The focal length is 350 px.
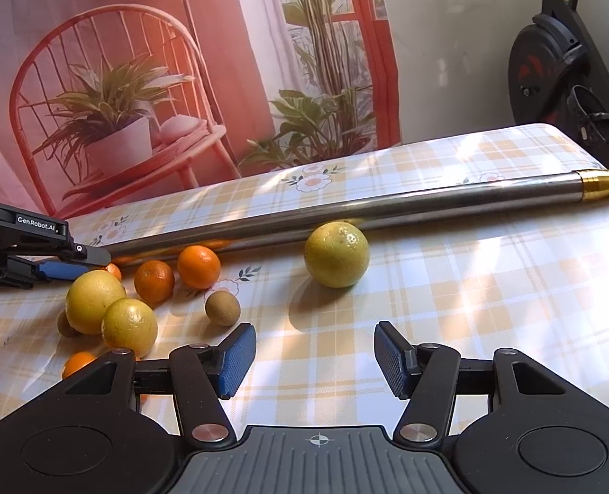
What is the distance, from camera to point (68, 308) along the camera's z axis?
253mm

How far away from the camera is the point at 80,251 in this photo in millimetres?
264

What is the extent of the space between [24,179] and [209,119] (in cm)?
41.2

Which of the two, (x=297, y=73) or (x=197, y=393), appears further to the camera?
(x=297, y=73)

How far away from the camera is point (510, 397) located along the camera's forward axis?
0.061 metres

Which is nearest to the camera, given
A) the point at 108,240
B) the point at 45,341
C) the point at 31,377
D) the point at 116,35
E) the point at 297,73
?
the point at 31,377

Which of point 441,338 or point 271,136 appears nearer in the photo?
point 441,338

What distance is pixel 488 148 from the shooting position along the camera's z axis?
35.7cm

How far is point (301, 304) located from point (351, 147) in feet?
2.342

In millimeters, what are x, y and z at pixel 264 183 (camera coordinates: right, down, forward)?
(-47, -74, 409)

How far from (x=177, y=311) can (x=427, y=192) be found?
22.8cm

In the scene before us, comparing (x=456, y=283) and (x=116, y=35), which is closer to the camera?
(x=456, y=283)

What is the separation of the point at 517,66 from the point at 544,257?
1082mm

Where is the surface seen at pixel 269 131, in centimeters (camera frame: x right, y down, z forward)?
(-8.0, -26.5, 77.9)

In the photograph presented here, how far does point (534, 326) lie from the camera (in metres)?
0.188

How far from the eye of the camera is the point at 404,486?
42 mm

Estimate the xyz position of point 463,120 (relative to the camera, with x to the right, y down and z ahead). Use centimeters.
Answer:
(62.9, -50.3, 124.2)

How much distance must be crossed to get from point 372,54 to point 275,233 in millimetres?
699

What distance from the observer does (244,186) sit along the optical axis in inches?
16.40

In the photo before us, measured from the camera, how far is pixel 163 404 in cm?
21.3

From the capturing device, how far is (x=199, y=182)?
73.5 cm

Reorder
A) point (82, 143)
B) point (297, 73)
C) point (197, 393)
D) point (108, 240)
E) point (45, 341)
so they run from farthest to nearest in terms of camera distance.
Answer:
point (297, 73)
point (82, 143)
point (108, 240)
point (45, 341)
point (197, 393)
